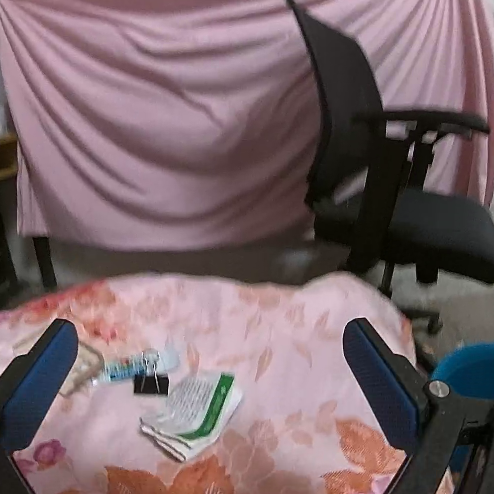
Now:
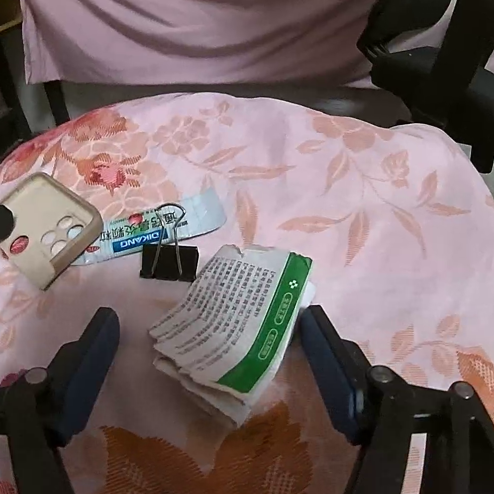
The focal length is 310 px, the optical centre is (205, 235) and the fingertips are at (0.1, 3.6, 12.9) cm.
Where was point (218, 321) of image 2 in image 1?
[180, 411]
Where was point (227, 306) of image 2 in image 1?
[186, 404]
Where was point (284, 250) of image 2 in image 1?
[218, 372]
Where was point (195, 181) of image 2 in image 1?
[161, 338]
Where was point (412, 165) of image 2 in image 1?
[307, 312]
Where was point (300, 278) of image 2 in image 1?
[228, 386]
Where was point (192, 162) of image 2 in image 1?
[159, 326]
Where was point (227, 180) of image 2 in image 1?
[181, 337]
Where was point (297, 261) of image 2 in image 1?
[225, 377]
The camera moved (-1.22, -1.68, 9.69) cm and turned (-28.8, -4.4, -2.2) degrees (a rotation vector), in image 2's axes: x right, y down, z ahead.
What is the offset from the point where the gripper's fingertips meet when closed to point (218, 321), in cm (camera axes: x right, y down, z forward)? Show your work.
In image 1: (180, 411)
Lens distortion: too large to triangulate
Depth ≈ 11.7 cm
Right of the camera = (x - centre x) * depth / focal length = (218 - 205) * 11.7 / 310 = 0.5 cm
Down from the camera = (y - centre y) * depth / focal length = (321 - 235) * 11.7 / 310 = 3.2 cm
From the fingertips = (right, down, depth) - fingertips = (0.5, 3.2, 11.7) - (0.1, 3.6, 12.9) = (0.4, -0.4, -1.2) cm
Is that point where the fingertips would close? yes
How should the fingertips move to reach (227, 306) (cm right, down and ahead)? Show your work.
In image 1: (186, 404)
Lens distortion: too large to triangulate
Depth ≈ 12.0 cm
Right of the camera = (x - centre x) * depth / focal length = (227 - 205) * 12.0 / 310 = 0.9 cm
Down from the camera = (y - centre y) * depth / focal length = (306 - 235) * 12.0 / 310 = 2.7 cm
From the fingertips = (right, down, depth) - fingertips = (0.9, 2.7, 12.0) - (0.1, 3.6, 12.9) = (0.8, -0.9, -0.9) cm
Is that point where the fingertips would close? maybe
